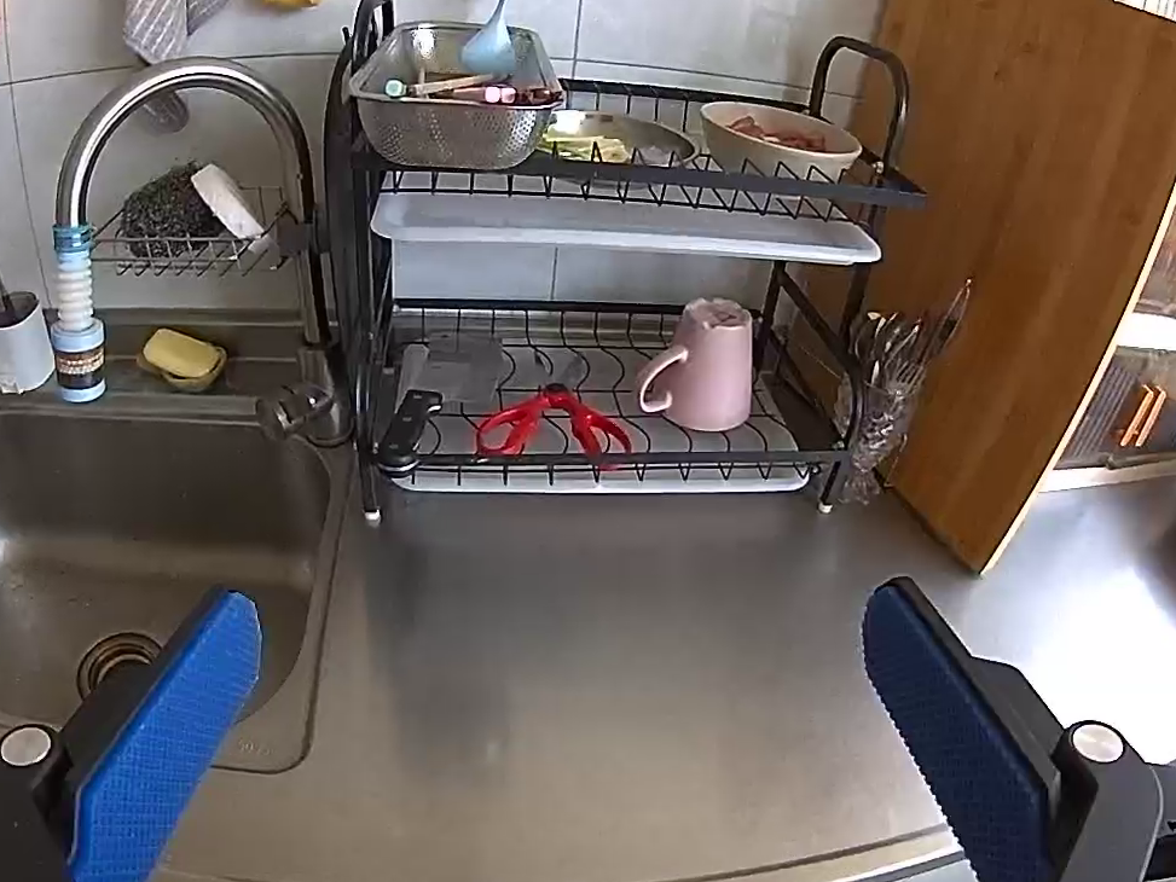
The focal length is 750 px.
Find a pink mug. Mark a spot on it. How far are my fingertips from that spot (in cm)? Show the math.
Where the fingertips would meet: at (565, 574), depth: about 13.1 cm
Pink mug: at (702, 370), depth: about 65.4 cm
Forward = object depth - fingertip depth = 65.4 - 13.1 = 52.3 cm
Right of the fingertips: about 12.1 cm
Down from the fingertips: about -4.3 cm
Distance = sqrt(forward^2 + right^2 + down^2) = sqrt(52.3^2 + 12.1^2 + (-4.3)^2) = 53.9 cm
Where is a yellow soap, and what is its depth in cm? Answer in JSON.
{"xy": [183, 354], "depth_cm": 70.8}
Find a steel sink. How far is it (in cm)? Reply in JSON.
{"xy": [70, 557], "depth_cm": 75.5}
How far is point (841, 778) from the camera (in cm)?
42.6
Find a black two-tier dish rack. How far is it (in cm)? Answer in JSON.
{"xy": [600, 291], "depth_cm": 79.3}
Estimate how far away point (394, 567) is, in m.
0.559
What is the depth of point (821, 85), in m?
0.651
